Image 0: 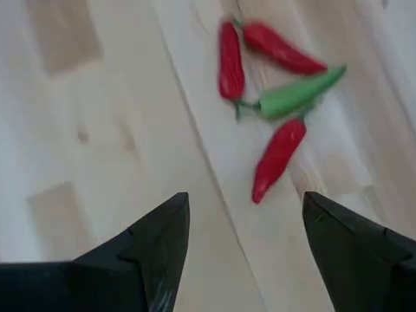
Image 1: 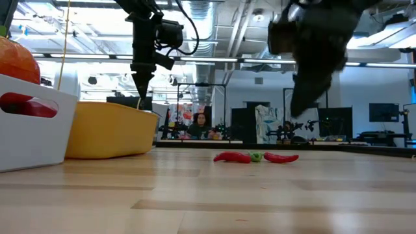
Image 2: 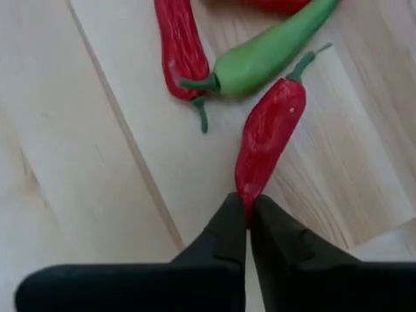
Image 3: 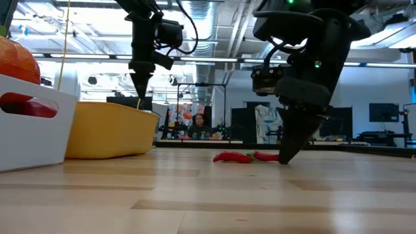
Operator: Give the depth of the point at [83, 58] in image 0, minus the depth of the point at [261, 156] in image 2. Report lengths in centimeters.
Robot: 11.2 cm
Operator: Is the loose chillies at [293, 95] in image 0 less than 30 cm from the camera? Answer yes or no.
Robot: yes
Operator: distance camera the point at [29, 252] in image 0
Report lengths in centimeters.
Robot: 20.6 cm
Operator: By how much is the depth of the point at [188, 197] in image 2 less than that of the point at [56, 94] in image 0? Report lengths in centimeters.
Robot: 10.0 cm
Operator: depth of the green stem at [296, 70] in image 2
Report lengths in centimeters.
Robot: 10.4 cm
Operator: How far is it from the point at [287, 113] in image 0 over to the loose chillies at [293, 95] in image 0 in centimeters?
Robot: 1.2 cm
